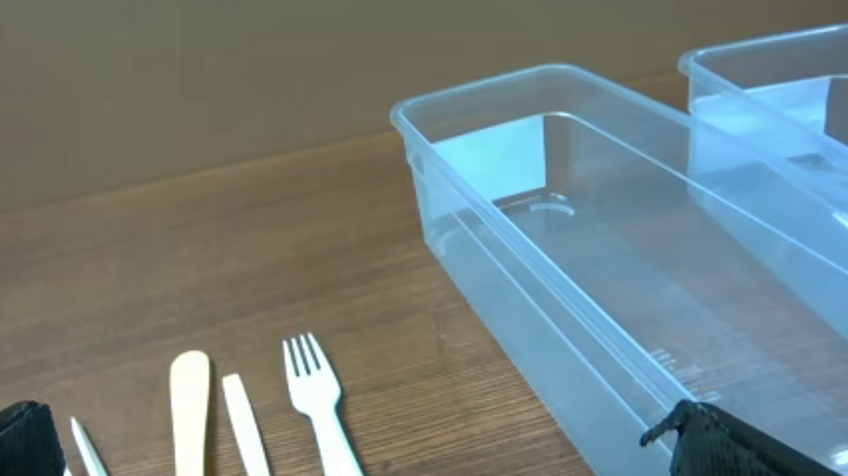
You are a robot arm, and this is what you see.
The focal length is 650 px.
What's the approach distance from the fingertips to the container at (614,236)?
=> 0.304 m
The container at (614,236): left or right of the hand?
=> Right
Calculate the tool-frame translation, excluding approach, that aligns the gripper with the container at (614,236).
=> Right 0.162 m and down 0.134 m
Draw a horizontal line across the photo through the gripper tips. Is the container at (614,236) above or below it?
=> Above
